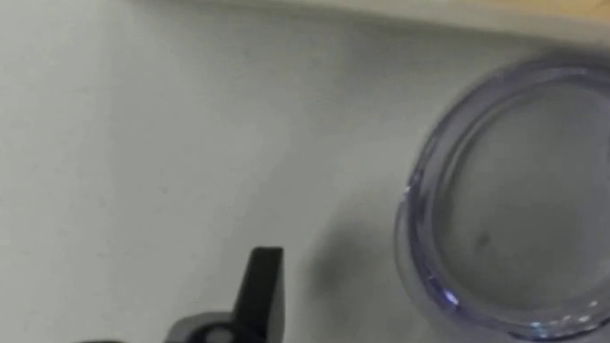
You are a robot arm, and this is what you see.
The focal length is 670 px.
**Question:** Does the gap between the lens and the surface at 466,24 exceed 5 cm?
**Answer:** yes

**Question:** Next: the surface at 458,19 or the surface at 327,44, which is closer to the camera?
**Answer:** surface at 458,19

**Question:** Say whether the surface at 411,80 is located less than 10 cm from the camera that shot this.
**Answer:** no

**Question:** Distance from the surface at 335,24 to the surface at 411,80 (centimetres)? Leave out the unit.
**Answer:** 2.4

